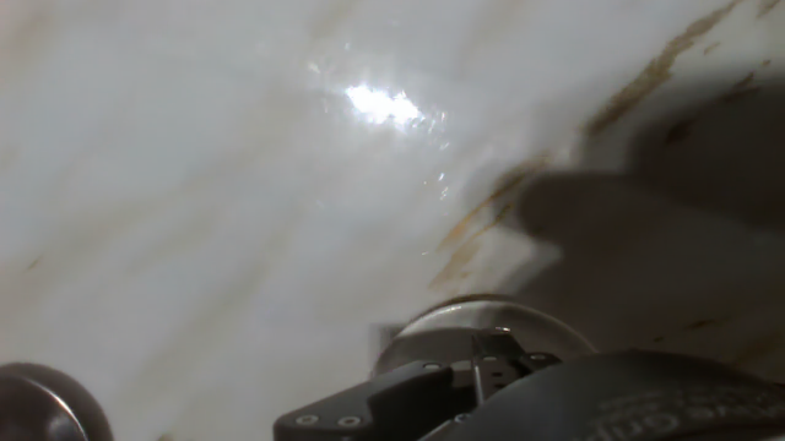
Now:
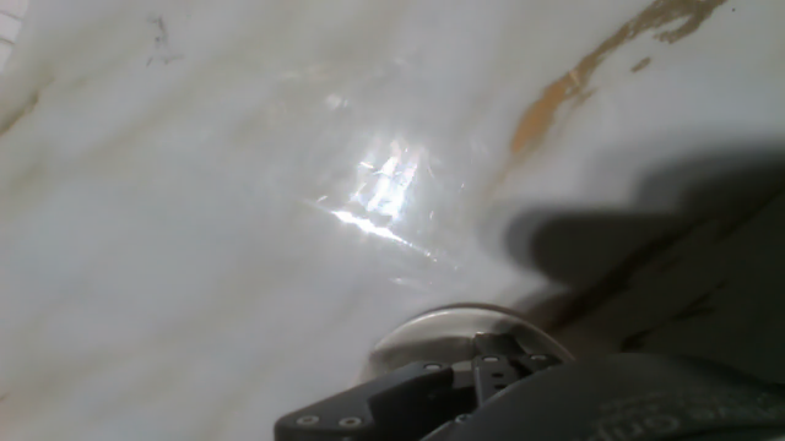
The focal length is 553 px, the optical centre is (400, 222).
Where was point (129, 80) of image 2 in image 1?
out of view
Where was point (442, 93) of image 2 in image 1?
out of view
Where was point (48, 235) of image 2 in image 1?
[63, 88]
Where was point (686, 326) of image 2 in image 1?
[733, 110]
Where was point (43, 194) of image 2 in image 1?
[52, 45]
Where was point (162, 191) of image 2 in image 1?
[176, 28]
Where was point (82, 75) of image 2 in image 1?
out of view
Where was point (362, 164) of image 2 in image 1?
out of view
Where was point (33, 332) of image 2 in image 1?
[59, 191]
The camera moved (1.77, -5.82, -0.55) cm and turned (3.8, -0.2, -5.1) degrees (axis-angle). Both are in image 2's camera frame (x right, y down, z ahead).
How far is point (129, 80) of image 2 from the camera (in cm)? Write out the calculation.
Same point in image 1: out of view, so can't triangulate
Estimated depth ≈ 23.5 cm
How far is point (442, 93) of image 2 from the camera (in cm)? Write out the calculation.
Same point in image 1: out of view, so can't triangulate
Estimated depth ≈ 22.4 cm
